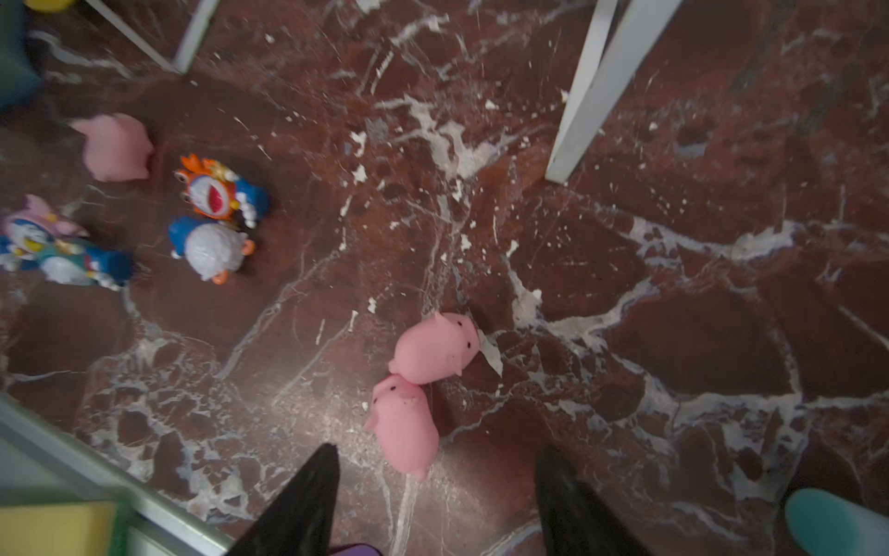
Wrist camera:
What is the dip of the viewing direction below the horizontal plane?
80°.

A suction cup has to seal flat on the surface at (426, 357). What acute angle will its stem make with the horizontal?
79°.

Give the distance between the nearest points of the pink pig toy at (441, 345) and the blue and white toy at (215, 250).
11.0 centimeters.

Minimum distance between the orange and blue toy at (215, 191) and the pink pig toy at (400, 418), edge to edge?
12.1 centimeters.

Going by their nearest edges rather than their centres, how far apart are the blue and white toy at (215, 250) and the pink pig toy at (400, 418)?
11.0 centimeters.

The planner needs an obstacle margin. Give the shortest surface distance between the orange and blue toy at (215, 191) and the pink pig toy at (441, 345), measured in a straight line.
11.5 centimeters.

